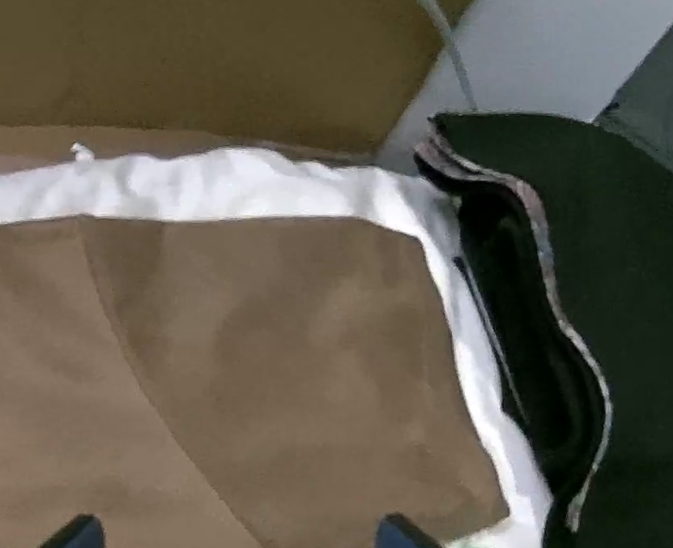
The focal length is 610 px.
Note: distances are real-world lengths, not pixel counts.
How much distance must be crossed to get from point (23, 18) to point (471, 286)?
1.056 feet

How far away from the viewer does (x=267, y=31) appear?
1.159ft

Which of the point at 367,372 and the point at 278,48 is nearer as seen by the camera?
the point at 367,372

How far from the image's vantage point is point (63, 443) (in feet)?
0.714

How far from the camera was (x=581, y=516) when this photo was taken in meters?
0.256

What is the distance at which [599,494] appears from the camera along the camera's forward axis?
255 millimetres

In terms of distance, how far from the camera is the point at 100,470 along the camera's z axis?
0.714ft

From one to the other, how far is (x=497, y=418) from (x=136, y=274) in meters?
0.208

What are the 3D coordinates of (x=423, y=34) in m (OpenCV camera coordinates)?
(0.061, -0.159, 0.371)

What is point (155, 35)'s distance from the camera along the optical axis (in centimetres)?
34.0

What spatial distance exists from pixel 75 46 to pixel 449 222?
27.2 centimetres

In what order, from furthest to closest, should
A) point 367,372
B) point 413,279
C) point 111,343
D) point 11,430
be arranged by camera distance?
point 413,279 > point 367,372 > point 111,343 > point 11,430

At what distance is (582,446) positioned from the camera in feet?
0.845

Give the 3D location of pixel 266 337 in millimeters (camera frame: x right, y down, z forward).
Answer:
(-34, 31, 289)

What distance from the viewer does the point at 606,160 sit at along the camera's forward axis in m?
0.359

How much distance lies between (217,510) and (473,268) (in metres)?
0.215

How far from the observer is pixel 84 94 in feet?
1.180

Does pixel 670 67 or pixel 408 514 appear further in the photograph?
pixel 670 67

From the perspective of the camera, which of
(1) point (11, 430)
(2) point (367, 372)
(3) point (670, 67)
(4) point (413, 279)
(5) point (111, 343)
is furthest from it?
(3) point (670, 67)

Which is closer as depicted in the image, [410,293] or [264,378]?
[264,378]

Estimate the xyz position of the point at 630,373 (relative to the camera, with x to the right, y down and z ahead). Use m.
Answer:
(0.143, 0.041, 0.261)

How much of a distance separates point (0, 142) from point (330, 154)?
23.2cm

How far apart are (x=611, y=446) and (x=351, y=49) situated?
279 millimetres
